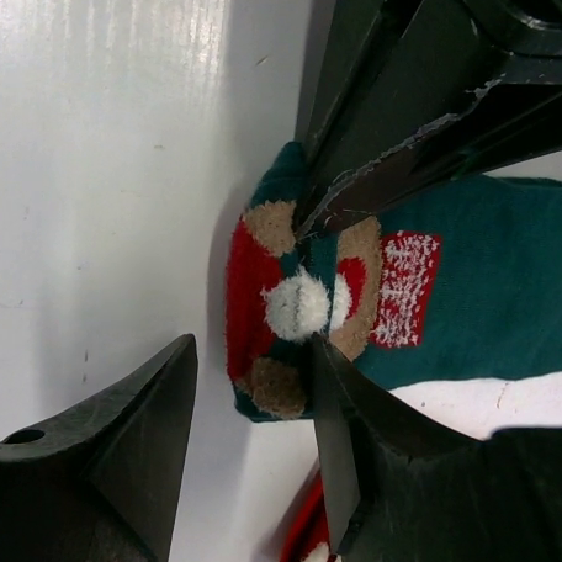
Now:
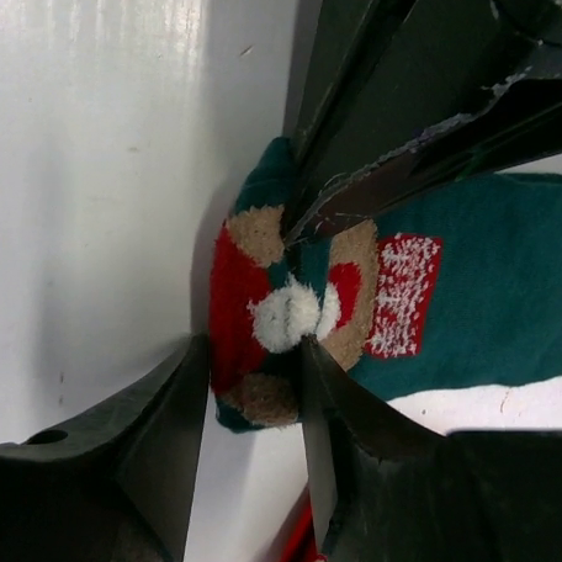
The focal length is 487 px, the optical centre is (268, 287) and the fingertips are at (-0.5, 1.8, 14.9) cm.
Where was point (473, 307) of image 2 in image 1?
[471, 302]
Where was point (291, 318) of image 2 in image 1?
[300, 306]
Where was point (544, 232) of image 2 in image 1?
[537, 232]
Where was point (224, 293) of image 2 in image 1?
[240, 280]
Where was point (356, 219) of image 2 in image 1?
[361, 216]
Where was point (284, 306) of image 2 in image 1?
[294, 294]
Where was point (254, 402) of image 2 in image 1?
[261, 387]
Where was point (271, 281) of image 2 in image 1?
[283, 270]
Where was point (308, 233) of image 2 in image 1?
[318, 228]
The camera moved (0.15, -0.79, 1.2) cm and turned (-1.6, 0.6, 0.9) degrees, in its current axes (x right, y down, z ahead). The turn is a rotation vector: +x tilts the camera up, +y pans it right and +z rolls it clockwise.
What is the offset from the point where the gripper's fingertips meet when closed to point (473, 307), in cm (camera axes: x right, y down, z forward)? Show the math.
Match in image 1: (471, 302)
Lens distortion: small
Without the rotation = (471, 302) rotated by (1.6, -0.6, -0.9) degrees = (465, 285)
Parallax in y = 285 − 307 = -22 px
Pixels from centre = 285 − 287 = -2 px
Depth = (focal length × move down − pixels from centre × move ahead) ÷ parallax = (487 × (-0.79) − (-2) × 1.2) ÷ (-22) = (-384.73 − (-2.4)) ÷ (-22) = -382.33 ÷ (-22) = 17.4 cm
Right of the camera = (x − centre x) × depth ÷ focal length = (473 − 268) × 17.4 ÷ 487 = 7.3 cm
Down from the camera = (y − centre y) × depth ÷ focal length = (307 − 287) × 17.4 ÷ 487 = 0.7 cm
Offset = (right, down, depth) − fingertips = (7.3, 0.7, 17.4) − (-0.5, 1.8, 14.9) = (7.8, -1.1, 2.5) cm
Between the fingers? no
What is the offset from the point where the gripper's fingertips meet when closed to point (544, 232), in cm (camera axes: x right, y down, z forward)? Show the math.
Match in image 1: (537, 232)
Lens distortion: small
Without the rotation = (537, 232) rotated by (1.6, -0.6, -0.9) degrees = (530, 214)
Parallax in y = 214 − 232 = -18 px
Pixels from centre = 214 − 287 = -73 px
Depth = (focal length × move down − pixels from centre × move ahead) ÷ parallax = (487 × (-0.79) − (-73) × 1.2) ÷ (-18) = (-384.73 − (-87.6)) ÷ (-18) = -297.13 ÷ (-18) = 16.5 cm
Right of the camera = (x − centre x) × depth ÷ focal length = (544 − 268) × 16.5 ÷ 487 = 9.4 cm
Down from the camera = (y − centre y) × depth ÷ focal length = (232 − 287) × 16.5 ÷ 487 = -1.9 cm
Offset = (right, down, depth) − fingertips = (9.4, -1.9, 16.5) − (-0.5, 1.8, 14.9) = (9.9, -3.7, 1.6) cm
Between the fingers? no
